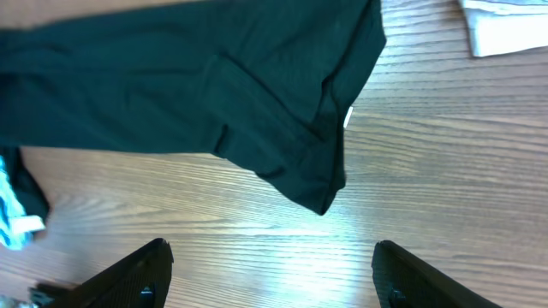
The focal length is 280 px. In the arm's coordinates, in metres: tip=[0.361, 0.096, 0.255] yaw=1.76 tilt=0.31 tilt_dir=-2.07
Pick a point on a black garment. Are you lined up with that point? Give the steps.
Black garment: at (227, 78)
Going straight down, the gripper lands at: (322, 136)
Offset right in the image ≈ -0.117 m
Offset up in the image ≈ 0.066 m
Image right, in the arm's axes = (cos(yaw), sin(yaw)) = (cos(1.76), sin(1.76)) = (-0.188, 0.982)
Image up, in the arm's axes = (-sin(yaw), cos(yaw)) = (-0.982, -0.188)
Move = offset right × image right + offset up × image up = -0.117 × (-0.188, 0.982) + 0.066 × (-0.982, -0.188) = (-0.043, -0.127) m
Goal = tip + move = (0.361, 0.096) + (-0.043, -0.127) = (0.318, -0.031) m
Distance to move = √((-0.043)² + (-0.127)²) = 0.134 m
Lined up (within 0.02 m)? 0.134 ≥ 0.02, so no
